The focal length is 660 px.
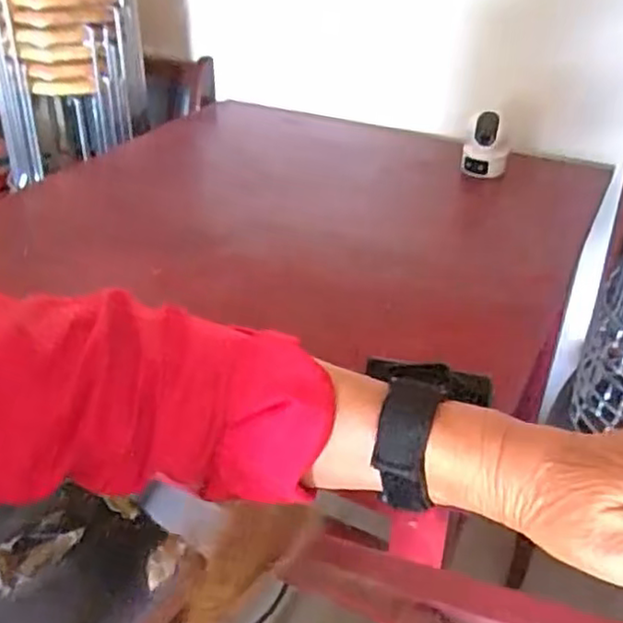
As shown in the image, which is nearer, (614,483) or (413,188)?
(614,483)

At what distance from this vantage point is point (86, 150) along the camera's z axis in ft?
5.348

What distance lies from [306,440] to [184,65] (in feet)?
5.344

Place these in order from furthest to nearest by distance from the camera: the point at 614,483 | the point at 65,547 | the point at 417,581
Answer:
1. the point at 65,547
2. the point at 417,581
3. the point at 614,483

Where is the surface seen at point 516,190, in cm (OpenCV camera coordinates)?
(40.0, -23.6, 129.3)

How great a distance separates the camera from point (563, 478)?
25.4 centimetres

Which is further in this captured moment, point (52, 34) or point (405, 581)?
point (52, 34)

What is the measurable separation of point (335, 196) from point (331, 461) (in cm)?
123.0

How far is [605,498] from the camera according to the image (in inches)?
9.30

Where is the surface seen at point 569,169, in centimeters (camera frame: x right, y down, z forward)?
(48.6, -26.9, 125.2)

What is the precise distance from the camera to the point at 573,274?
1312 mm

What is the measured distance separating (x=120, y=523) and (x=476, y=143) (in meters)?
0.884

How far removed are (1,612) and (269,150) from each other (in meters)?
1.111

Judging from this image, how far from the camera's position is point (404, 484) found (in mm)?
291

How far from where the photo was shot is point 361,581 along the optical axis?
0.489 metres

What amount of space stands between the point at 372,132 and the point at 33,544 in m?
1.034

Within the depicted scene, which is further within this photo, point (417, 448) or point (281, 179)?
point (281, 179)

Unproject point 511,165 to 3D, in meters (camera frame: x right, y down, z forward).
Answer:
(0.399, -0.291, 1.321)

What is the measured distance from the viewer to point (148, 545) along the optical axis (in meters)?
0.989

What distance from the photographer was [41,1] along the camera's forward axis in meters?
1.369

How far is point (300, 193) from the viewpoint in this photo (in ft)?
5.008

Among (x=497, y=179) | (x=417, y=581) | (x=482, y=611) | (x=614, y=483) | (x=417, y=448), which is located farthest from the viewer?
(x=497, y=179)

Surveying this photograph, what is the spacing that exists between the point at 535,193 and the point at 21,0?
3.633ft
